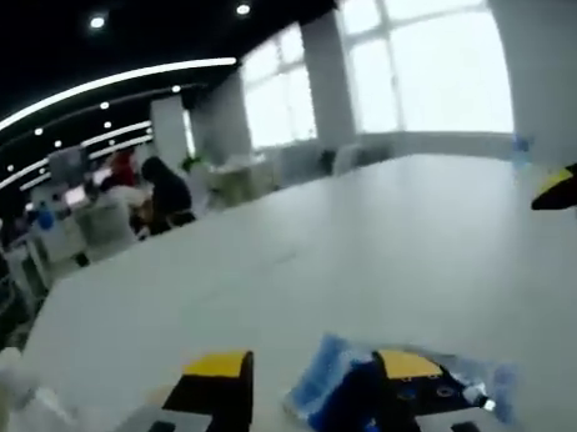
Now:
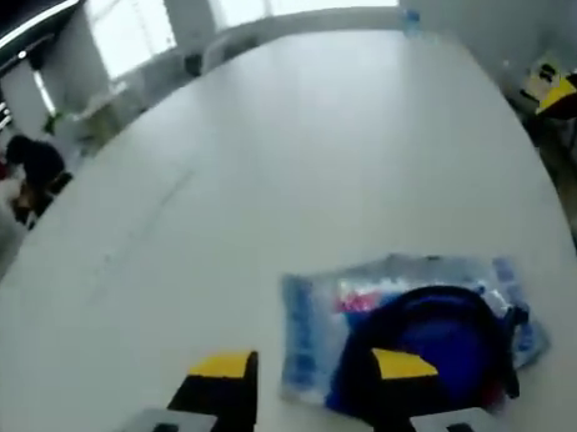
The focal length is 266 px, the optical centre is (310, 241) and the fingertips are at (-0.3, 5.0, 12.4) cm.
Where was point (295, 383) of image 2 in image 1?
[300, 403]
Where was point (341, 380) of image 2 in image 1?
[331, 404]
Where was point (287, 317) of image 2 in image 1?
[316, 358]
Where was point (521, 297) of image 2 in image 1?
[507, 398]
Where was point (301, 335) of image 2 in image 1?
[321, 372]
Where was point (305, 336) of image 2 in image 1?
[324, 374]
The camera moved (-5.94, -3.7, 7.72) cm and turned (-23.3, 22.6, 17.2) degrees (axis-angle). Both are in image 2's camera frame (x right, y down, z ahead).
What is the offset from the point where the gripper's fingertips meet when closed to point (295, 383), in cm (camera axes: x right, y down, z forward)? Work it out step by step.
Match in image 1: (300, 403)
Lens distortion: large, but it has little effect on this depth
Corrected for the turn = (300, 403) rotated by (23.3, -22.6, -17.2) degrees = (229, 295)
Disparity in y = 295 - 383 = -88 px
Pixels from centre = 295 - 241 = 54 px
Depth = (focal length * move down - pixels from centre * move ahead) / disparity = (266 * (-3.7) - 54 * 7.72) / (-88) = (-984.2 - 416.88) / (-88) = -1401.08 / (-88) = 15.9 cm
Right of the camera ~ -1.0 cm
Down from the camera ~ 9.5 cm
From the fingertips = (right, down, depth) - fingertips = (-1.0, 9.5, 15.9) - (-0.3, 5.0, 12.4) = (-0.7, 4.5, 3.5) cm
Between the fingers? no
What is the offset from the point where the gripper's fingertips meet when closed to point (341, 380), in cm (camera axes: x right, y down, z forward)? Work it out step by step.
Match in image 1: (331, 404)
Lens distortion: too large to triangulate
Depth by eye ~ 15.3 cm
Right of the camera ~ 2.0 cm
Down from the camera ~ 8.9 cm
From the fingertips = (right, down, depth) - fingertips = (2.0, 8.9, 15.3) - (-0.3, 5.0, 12.4) = (2.3, 3.9, 2.9) cm
Between the fingers? no
